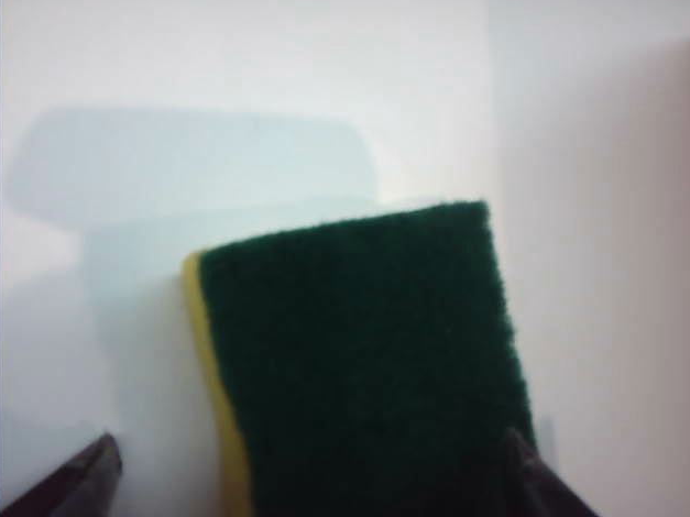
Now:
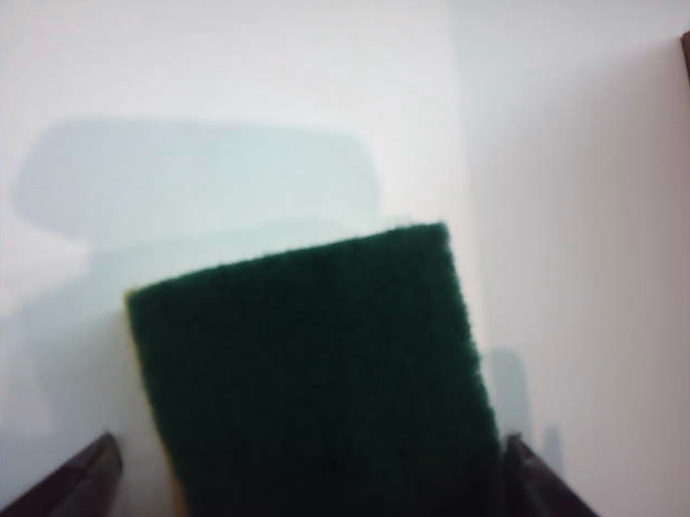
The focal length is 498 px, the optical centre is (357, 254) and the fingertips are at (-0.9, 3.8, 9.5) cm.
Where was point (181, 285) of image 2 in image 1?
[245, 248]
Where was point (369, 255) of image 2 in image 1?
[414, 229]
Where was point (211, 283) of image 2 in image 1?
[273, 247]
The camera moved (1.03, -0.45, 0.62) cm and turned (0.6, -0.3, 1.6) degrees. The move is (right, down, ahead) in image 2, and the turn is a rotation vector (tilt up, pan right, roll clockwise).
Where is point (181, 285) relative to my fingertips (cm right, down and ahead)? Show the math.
Same point in image 1: (245, 248)
Lens distortion: small
With the camera's turn undone = (245, 248) rotated by (-0.6, 0.3, -1.6) degrees = (248, 256)
Parallax in x = 248 - 181 = 67 px
Pixels from centre = 248 - 357 = -109 px
Depth = (focal length * move right - pixels from centre * move ahead) / parallax = (498 * 1.03 - (-109) * 0.62) / 67 = (512.94 - (-67.58)) / 67 = 580.52 / 67 = 8.7 cm
Right of the camera = (x - centre x) * depth / focal length = (181 - 357) * 8.7 / 498 = -3.1 cm
Down from the camera = (y - centre y) * depth / focal length = (285 - 254) * 8.7 / 498 = 0.5 cm
From the fingertips = (right, down, depth) - fingertips = (-3.1, 0.5, 8.7) - (-0.9, 3.8, 9.5) = (-2.2, -3.3, -0.8) cm
Between the fingers? no
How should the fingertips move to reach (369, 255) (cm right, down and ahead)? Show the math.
Same point in image 1: (414, 229)
Lens distortion: small
With the camera's turn undone = (414, 229) rotated by (-0.6, 0.3, -1.6) degrees = (416, 233)
Parallax in x = 416 - 369 = 47 px
Pixels from centre = 416 - 357 = 59 px
Depth = (focal length * move right - pixels from centre * move ahead) / parallax = (498 * 1.03 - 59 * 0.62) / 47 = (512.94 - 36.58) / 47 = 476.36 / 47 = 10.1 cm
Right of the camera = (x - centre x) * depth / focal length = (369 - 357) * 10.1 / 498 = 0.2 cm
Down from the camera = (y - centre y) * depth / focal length = (255 - 254) * 10.1 / 498 = 0.0 cm
From the fingertips = (right, down, depth) - fingertips = (0.2, 0.0, 10.1) - (-0.9, 3.8, 9.5) = (1.1, -3.8, 0.6) cm
Between the fingers? no
